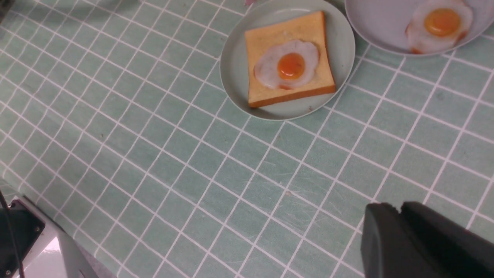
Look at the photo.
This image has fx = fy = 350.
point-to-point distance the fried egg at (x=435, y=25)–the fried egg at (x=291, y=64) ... 0.18 metres
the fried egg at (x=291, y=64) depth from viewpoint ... 0.46 metres
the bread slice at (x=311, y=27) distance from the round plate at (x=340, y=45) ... 0.05 metres
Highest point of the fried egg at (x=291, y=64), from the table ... 0.03 metres
